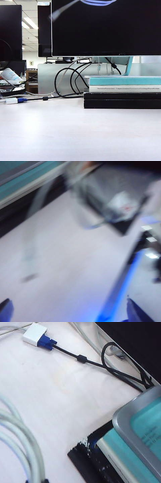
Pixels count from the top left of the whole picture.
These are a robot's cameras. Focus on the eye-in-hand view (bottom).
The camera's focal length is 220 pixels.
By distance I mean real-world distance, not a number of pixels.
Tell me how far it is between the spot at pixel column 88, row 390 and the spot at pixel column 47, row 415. ~0.115 m
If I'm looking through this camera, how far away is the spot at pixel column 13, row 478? ~0.370 m
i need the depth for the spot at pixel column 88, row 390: ~0.502 m
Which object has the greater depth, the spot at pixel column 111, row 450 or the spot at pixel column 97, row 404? The spot at pixel column 97, row 404
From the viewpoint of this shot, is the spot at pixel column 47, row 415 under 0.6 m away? Yes
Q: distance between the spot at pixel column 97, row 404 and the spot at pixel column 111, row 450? ~0.146 m
